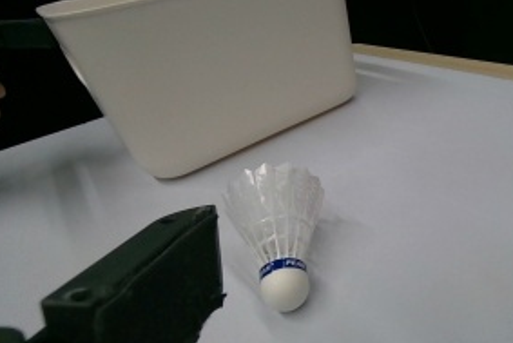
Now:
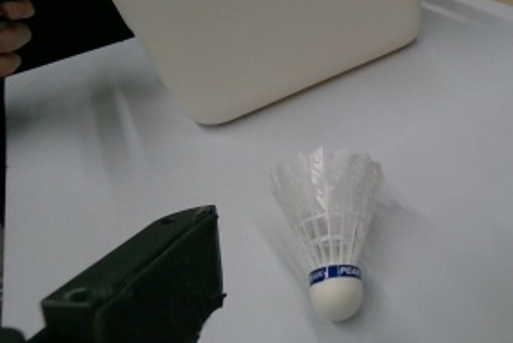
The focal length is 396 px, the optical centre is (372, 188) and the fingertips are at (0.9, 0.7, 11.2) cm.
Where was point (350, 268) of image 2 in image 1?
[295, 261]
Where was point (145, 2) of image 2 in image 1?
[111, 68]
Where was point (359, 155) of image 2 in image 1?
[299, 169]
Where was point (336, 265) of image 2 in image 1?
[282, 259]
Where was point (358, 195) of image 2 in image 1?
[299, 201]
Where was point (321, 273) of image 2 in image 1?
[269, 267]
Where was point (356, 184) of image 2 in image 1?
[297, 192]
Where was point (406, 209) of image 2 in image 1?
[349, 222]
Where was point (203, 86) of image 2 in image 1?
[161, 140]
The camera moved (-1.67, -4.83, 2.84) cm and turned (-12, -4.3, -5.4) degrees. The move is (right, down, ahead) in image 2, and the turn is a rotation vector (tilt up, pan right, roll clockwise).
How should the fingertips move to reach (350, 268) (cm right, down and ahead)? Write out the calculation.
Match in image 1: (295, 261)
Lens distortion: small
Without the rotation = (295, 261) rotated by (12, 4.3, 5.4) degrees = (324, 171)
Shift in y = 171 − 268 = -97 px
Pixels from centre = 171 − 188 = -17 px
Depth = (focal length × move down − pixels from centre × move ahead) ÷ shift = (396 × (-4.83) − (-17) × 2.84) ÷ (-97) = (-1912.68 − (-48.28)) ÷ (-97) = -1864.4 ÷ (-97) = 19.2 cm
Right of the camera = (x − centre x) × depth ÷ focal length = (350 − 372) × 19.2 ÷ 396 = -1.1 cm
Down from the camera = (y − centre y) × depth ÷ focal length = (268 − 188) × 19.2 ÷ 396 = 3.9 cm
From the fingertips = (right, down, depth) − fingertips = (-1.1, 3.9, 19.2) − (0.9, 0.7, 11.2) = (-2.0, 3.2, 8.0) cm
Would closing now pinch that exact spot? no
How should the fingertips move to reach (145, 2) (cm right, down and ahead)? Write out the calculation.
Match in image 1: (111, 68)
Lens distortion: small
Without the rotation = (111, 68) rotated by (12, 4.3, 5.4) degrees = (146, -47)
Shift in y = -47 − 2 = -49 px
Pixels from centre = -47 − 188 = -235 px
Depth = (focal length × move down − pixels from centre × move ahead) ÷ shift = (396 × (-4.83) − (-235) × 2.84) ÷ (-49) = (-1912.68 − (-667.4)) ÷ (-49) = -1245.28 ÷ (-49) = 25.4 cm
Right of the camera ≈ -14.8 cm
Down from the camera ≈ -12.0 cm
From the fingertips = (right, down, depth) − fingertips = (-14.8, -12.0, 25.4) − (0.9, 0.7, 11.2) = (-15.7, -12.7, 14.2) cm
Would closing now pinch that exact spot? no
